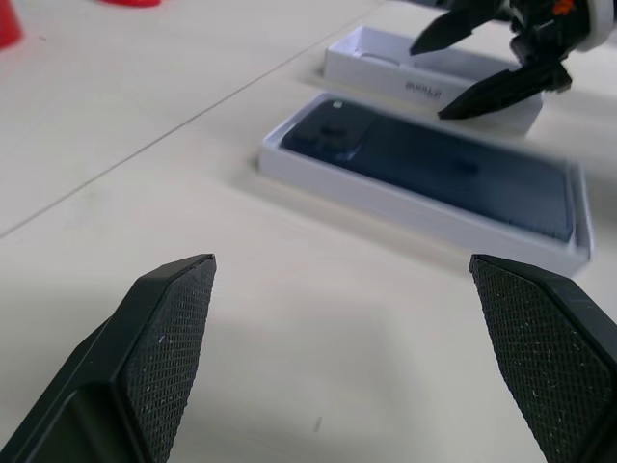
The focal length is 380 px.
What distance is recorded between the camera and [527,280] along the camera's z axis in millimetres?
77

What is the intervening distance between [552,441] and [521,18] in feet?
0.893

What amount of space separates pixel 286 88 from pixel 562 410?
304mm

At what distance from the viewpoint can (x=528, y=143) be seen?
0.995ft

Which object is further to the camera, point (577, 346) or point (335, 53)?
point (335, 53)

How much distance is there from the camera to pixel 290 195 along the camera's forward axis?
8.68 inches

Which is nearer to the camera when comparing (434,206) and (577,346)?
(577,346)

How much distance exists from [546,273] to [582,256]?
4.88 inches

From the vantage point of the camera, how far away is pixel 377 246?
19.6cm

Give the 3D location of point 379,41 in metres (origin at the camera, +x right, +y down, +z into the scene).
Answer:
(0.071, -0.192, 0.378)

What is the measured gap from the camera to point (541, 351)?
0.237 feet

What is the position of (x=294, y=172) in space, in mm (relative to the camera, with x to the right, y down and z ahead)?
(-8, -34, 212)

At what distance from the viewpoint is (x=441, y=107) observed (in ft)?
1.009

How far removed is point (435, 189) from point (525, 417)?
5.27 inches

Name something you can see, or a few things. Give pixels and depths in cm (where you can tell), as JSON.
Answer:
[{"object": "boxed phone", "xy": [435, 174]}, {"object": "lid", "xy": [405, 81], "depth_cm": 31.0}]

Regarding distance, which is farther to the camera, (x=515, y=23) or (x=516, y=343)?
(x=515, y=23)

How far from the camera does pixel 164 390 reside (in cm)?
6.9

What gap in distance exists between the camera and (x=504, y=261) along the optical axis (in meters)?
0.092
